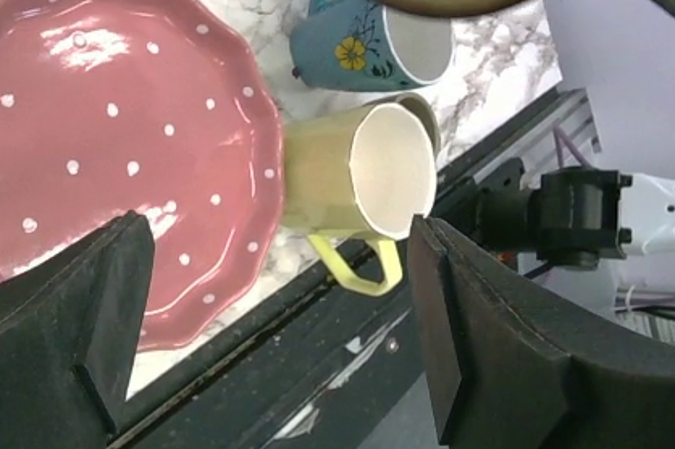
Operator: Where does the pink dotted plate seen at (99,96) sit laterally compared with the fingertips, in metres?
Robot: That's 0.099 m left.
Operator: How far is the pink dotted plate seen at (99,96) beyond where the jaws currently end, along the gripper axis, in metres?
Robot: Still 0.148 m.
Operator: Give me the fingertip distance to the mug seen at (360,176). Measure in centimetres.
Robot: About 24.0 cm.
